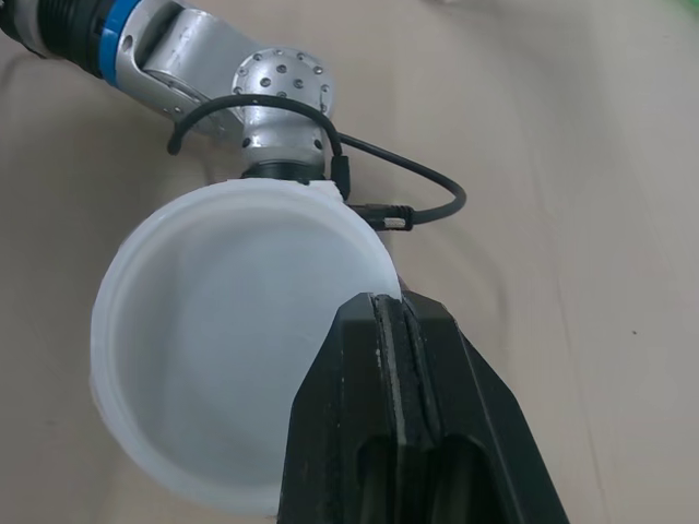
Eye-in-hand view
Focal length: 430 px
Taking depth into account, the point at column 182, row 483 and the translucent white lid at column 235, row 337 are 33 millimetres apart.
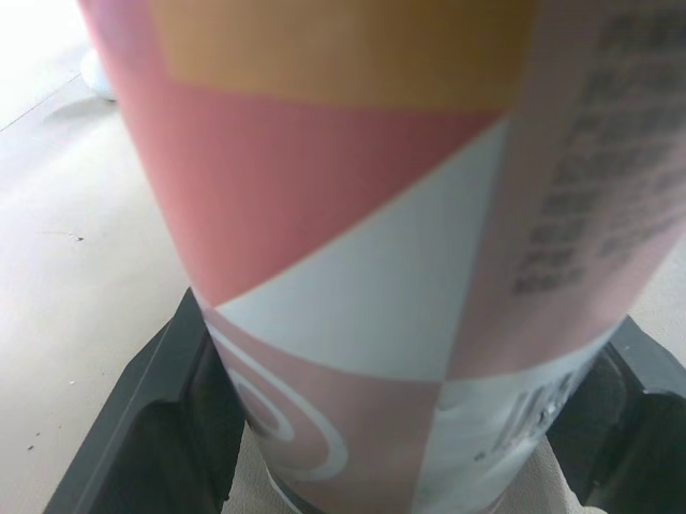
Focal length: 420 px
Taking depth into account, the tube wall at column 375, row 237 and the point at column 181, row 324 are 38 millimetres apart.
